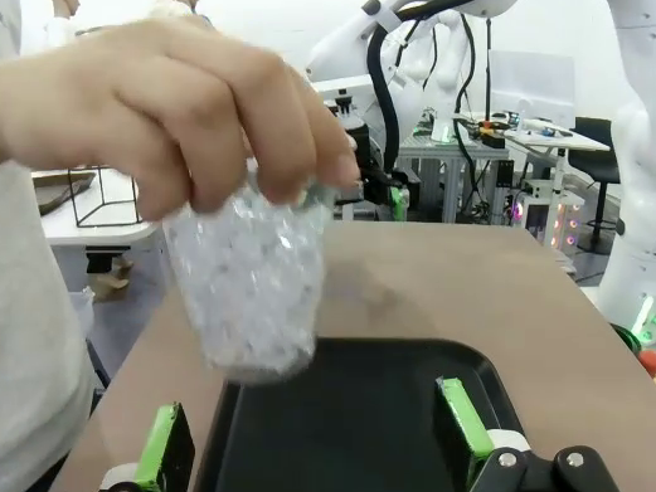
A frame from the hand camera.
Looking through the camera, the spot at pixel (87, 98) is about 14 centimetres away.
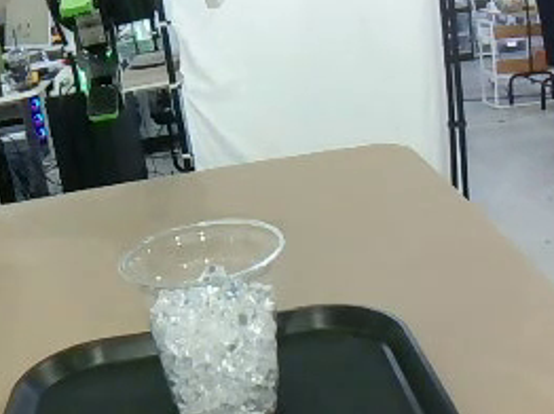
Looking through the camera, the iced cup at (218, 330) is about 39 centimetres away.
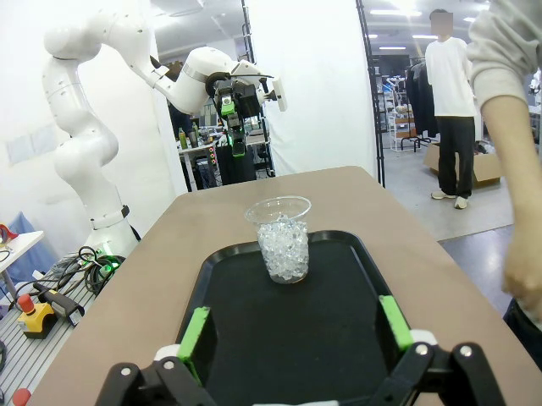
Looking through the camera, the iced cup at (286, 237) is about 39 centimetres away.
